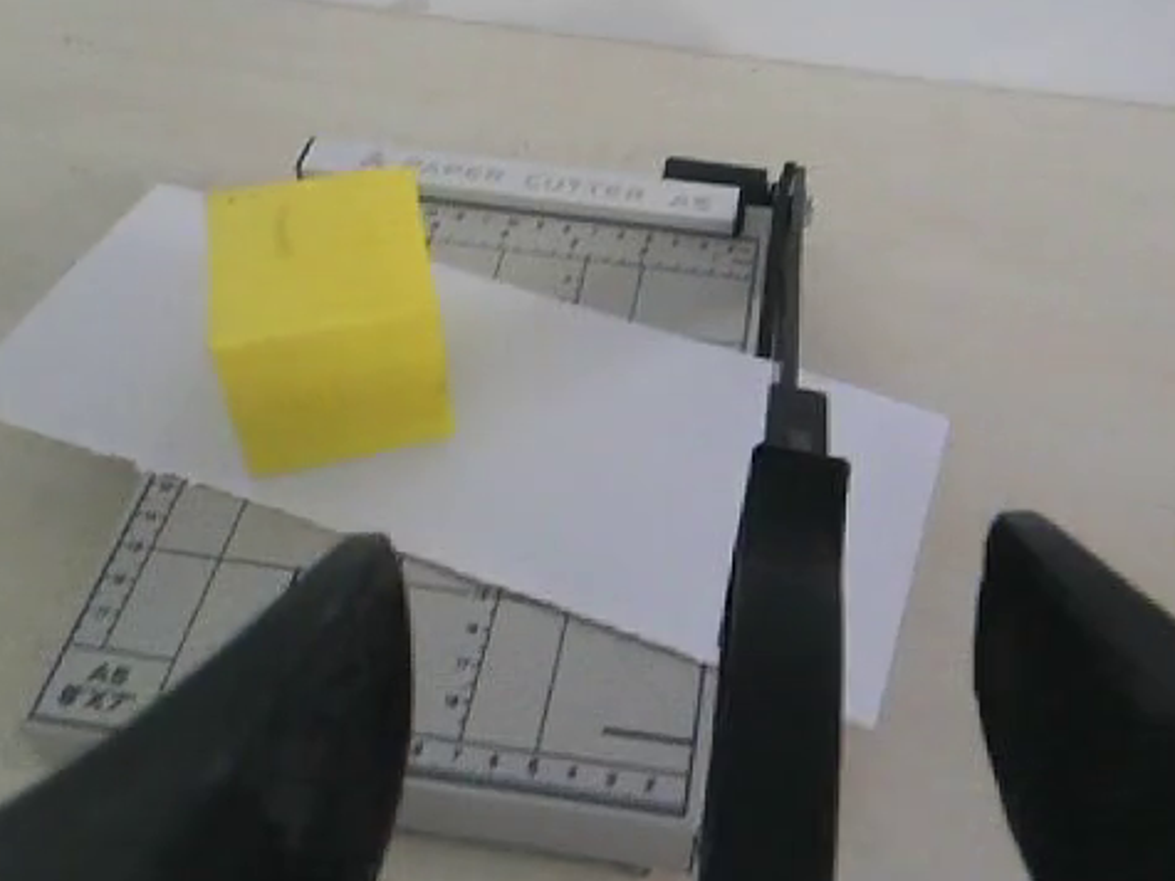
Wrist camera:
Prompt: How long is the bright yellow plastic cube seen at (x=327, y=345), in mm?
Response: roughly 84mm

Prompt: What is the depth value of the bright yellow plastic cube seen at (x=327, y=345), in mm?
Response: roughly 336mm

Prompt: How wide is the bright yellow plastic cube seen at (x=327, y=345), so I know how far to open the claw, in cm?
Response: roughly 6.0cm

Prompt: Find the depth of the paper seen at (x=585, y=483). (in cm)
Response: roughly 37.0cm

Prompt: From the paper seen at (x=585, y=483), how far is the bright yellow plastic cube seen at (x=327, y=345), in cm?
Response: roughly 8.8cm

